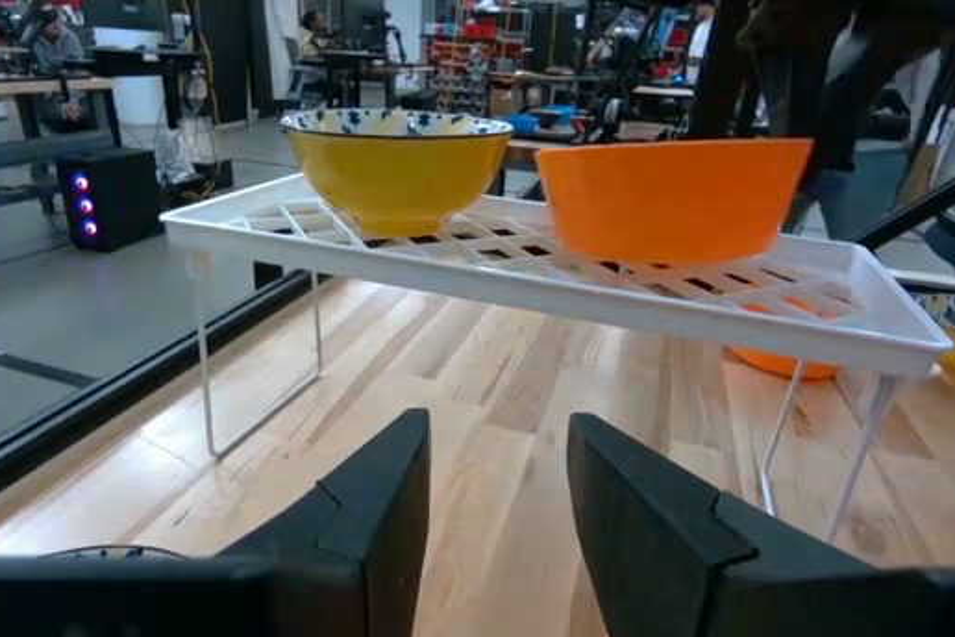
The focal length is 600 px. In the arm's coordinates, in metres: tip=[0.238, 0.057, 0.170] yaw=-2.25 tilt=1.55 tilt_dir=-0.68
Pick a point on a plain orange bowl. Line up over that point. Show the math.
Plain orange bowl: pixel (676, 202)
Where the gripper would land: below the image
Gap right in the image ~ 0.076 m
Gap up in the image ~ 0.145 m
Image right, in the arm's axes = (cos(yaw), sin(yaw)) = (cos(-2.25), sin(-2.25)) = (-0.628, -0.778)
Image up, in the arm's axes = (-sin(yaw), cos(yaw)) = (0.778, -0.628)
Move = gap right * image right + gap up * image up = 0.076 * (-0.628, -0.778) + 0.145 * (0.778, -0.628) = (0.065, -0.150) m
Target = tip + move = (0.238, 0.057) + (0.065, -0.150) = (0.303, -0.093) m
Distance to move = sqrt(0.065**2 + (-0.150)**2) = 0.163 m
Lined up before the move (within 0.02 m)? 0.163 >= 0.02, so no
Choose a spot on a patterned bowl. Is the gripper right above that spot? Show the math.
Patterned bowl: pixel (400, 165)
Where the gripper would land: below the image
Gap right in the image ~ -0.038 m
Gap up in the image ~ 0.192 m
Image right, in the arm's axes = (cos(yaw), sin(yaw)) = (cos(-2.25), sin(-2.25)) = (-0.628, -0.778)
Image up, in the arm's axes = (-sin(yaw), cos(yaw)) = (0.778, -0.628)
Move = gap right * image right + gap up * image up = -0.038 * (-0.628, -0.778) + 0.192 * (0.778, -0.628) = (0.173, -0.091) m
Target = tip + move = (0.238, 0.057) + (0.173, -0.091) = (0.411, -0.034) m
Distance to move = sqrt(0.173**2 + (-0.091)**2) = 0.195 m
Lined up (within 0.02 m)? 0.195 >= 0.02, so no
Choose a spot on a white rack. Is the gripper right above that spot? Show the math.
White rack: pixel (807, 302)
Where the gripper would land: below the image
Gap right in the image ~ 0.148 m
Gap up in the image ~ 0.159 m
Image right, in the arm's axes = (cos(yaw), sin(yaw)) = (cos(-2.25), sin(-2.25)) = (-0.628, -0.778)
Image up, in the arm's axes = (-sin(yaw), cos(yaw)) = (0.778, -0.628)
Move = gap right * image right + gap up * image up = 0.148 * (-0.628, -0.778) + 0.159 * (0.778, -0.628) = (0.031, -0.215) m
Target = tip + move = (0.238, 0.057) + (0.031, -0.215) = (0.269, -0.158) m
Distance to move = sqrt(0.031**2 + (-0.215)**2) = 0.217 m
Lined up (within 0.02 m)? 0.217 >= 0.02, so no
